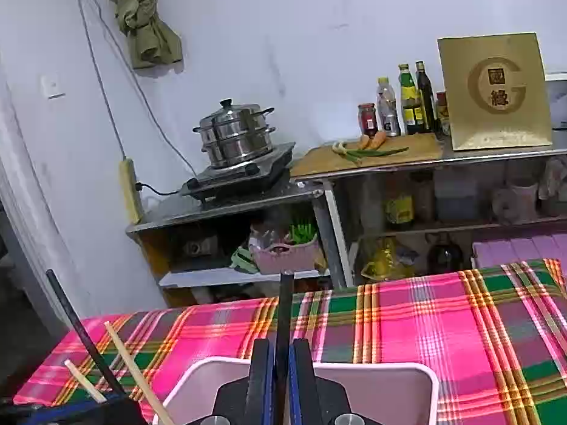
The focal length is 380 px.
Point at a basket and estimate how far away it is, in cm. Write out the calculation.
Position in the image: (277, 259)
Opposite edges: (256, 263), (322, 252)
Span in the image = sqrt((322 - 256)^2 + (263 - 252)^2) = 67 px
Real span: about 22.3 cm
Distance from the camera = focal length * real span / span in the image = 380 * 22.3 / 67 = 126.5 cm
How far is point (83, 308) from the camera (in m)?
1.15
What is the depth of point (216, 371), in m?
0.23
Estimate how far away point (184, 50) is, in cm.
139.2
